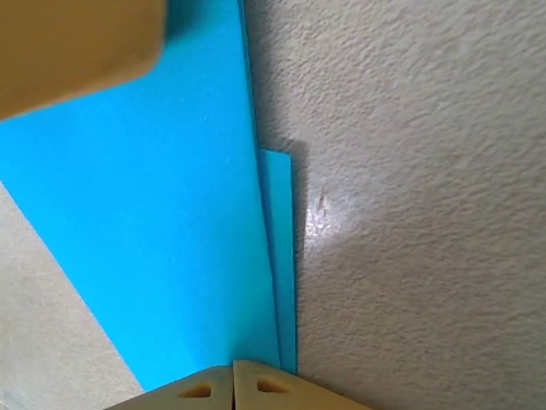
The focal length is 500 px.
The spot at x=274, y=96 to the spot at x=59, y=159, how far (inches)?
2.2 in
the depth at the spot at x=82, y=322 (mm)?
128 mm
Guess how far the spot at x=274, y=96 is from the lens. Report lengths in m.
0.069 m
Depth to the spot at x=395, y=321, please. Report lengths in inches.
2.7 in
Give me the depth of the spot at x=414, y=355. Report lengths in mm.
69 mm
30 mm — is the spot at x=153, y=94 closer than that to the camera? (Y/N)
N
